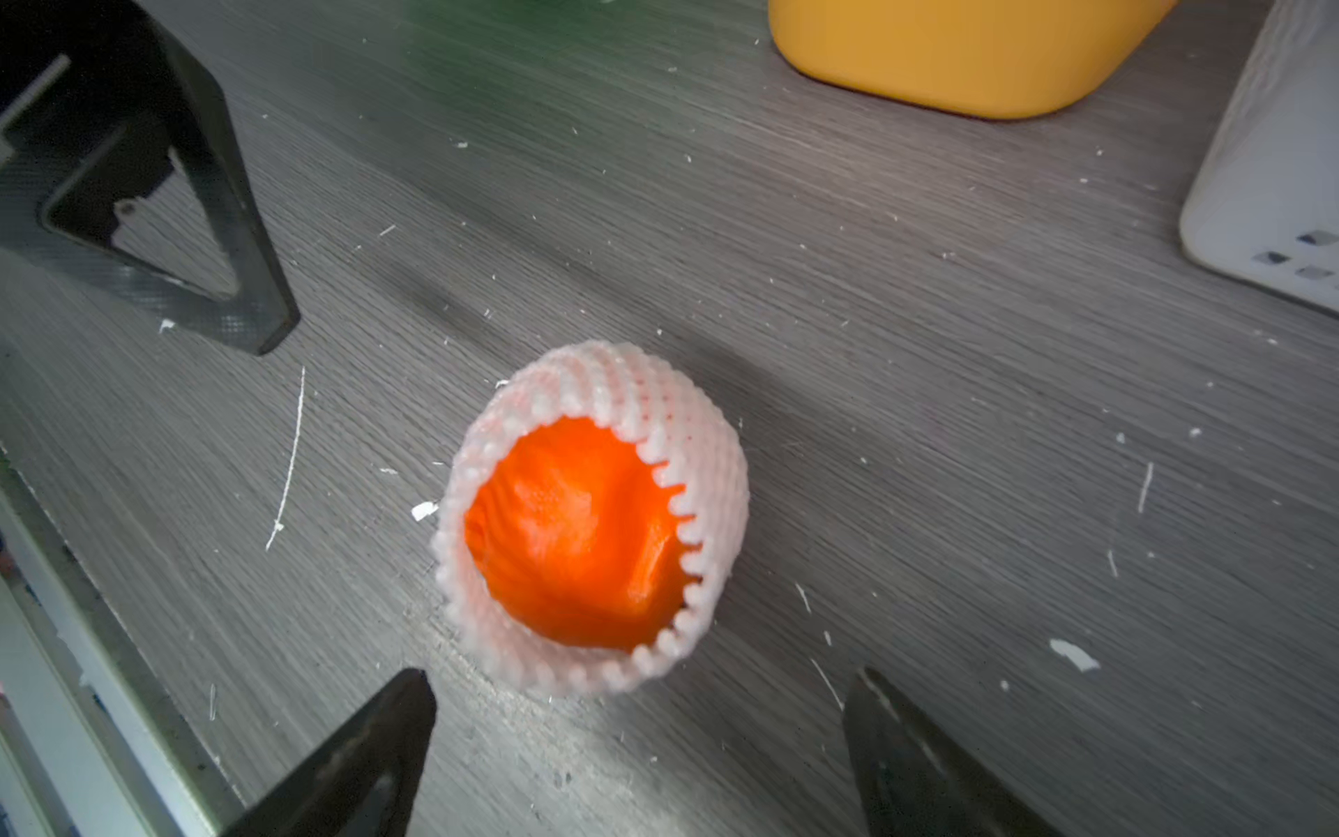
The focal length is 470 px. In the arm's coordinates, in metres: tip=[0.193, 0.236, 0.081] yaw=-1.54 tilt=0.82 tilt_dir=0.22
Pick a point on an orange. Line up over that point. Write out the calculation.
Orange: pixel (572, 530)
Where the gripper would land: (688, 653)
Gap right in the image ~ -0.018 m
Gap up in the image ~ 0.030 m
Image right, in the arm's axes = (cos(yaw), sin(yaw)) = (cos(-1.54), sin(-1.54)) = (0.031, -1.000)
Image up, in the arm's axes = (-sin(yaw), cos(yaw)) = (1.000, 0.031)
Move = gap right * image right + gap up * image up = -0.018 * (0.031, -1.000) + 0.030 * (1.000, 0.031) = (0.029, 0.019) m
New position = tip + move = (0.193, 0.236) + (0.029, 0.019) = (0.222, 0.255) m
Length of the move = sqrt(0.029**2 + 0.019**2) = 0.035 m
Lined up already (within 0.02 m)? 0.035 >= 0.02, so no
